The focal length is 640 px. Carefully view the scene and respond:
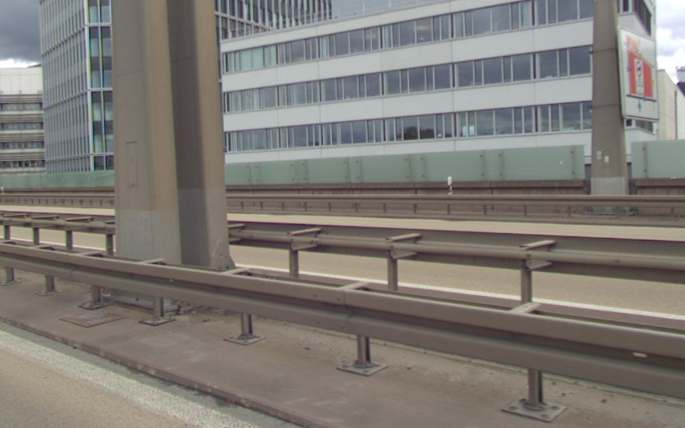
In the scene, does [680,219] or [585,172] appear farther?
[585,172]

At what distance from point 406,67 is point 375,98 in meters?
3.47

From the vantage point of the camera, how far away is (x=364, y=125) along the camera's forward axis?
5197 cm

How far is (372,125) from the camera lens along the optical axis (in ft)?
170

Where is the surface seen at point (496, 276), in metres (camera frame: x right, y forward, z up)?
(1.87, 7.88, -0.73)

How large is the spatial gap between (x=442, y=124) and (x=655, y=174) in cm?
3132

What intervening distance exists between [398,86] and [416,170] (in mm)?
28606

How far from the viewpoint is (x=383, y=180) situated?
23.9 m

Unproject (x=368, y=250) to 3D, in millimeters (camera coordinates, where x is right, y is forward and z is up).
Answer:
(266, 6664, -360)

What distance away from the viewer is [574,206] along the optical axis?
1902 centimetres

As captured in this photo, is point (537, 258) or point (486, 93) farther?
point (486, 93)

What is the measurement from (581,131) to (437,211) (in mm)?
25608

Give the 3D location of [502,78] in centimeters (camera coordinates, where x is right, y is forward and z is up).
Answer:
(1343, 5374, 1114)

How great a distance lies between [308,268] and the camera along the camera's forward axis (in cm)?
883

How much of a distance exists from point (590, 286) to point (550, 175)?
43.4 ft

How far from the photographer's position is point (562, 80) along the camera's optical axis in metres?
43.9

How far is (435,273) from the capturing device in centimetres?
823

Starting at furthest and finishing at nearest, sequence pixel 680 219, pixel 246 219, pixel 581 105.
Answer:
pixel 581 105 > pixel 680 219 > pixel 246 219

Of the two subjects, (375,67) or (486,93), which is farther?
(375,67)

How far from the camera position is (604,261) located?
516cm

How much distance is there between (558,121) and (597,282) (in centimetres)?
3943

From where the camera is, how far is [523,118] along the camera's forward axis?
45.6 m

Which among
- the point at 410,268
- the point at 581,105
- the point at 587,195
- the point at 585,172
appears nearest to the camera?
the point at 410,268
